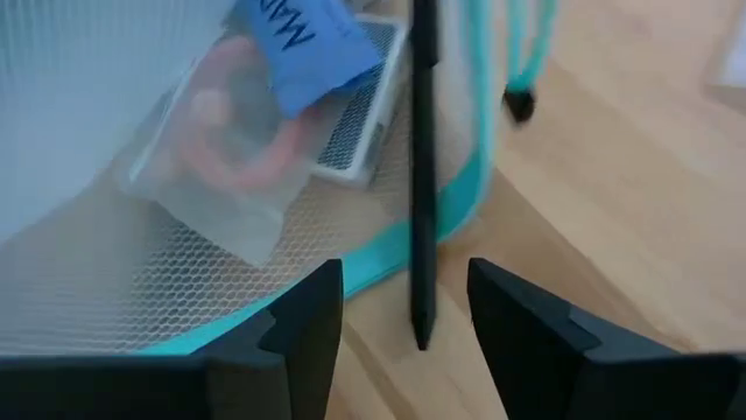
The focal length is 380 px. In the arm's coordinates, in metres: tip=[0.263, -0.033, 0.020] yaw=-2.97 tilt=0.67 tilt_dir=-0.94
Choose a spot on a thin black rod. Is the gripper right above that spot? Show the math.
Thin black rod: pixel (422, 175)
Spot straight below the gripper: (427, 280)
Error right in the picture ≈ 0.000 m
Error up in the picture ≈ 0.039 m
Picture right, in the arm's axes = (cos(yaw), sin(yaw)) = (cos(-2.97), sin(-2.97)) = (-0.985, -0.171)
Picture up, in the arm's axes = (-sin(yaw), cos(yaw)) = (0.171, -0.985)
Move = error right × picture right + error up × picture up = 0.000 × (-0.985, -0.171) + 0.039 × (0.171, -0.985) = (0.007, -0.038) m
Goal = tip + move = (0.263, -0.033) + (0.007, -0.038) = (0.270, -0.071) m
Distance to move = √(0.007² + (-0.038)²) = 0.039 m
Lined up (within 0.02 m)? 0.039 ≥ 0.02, so no
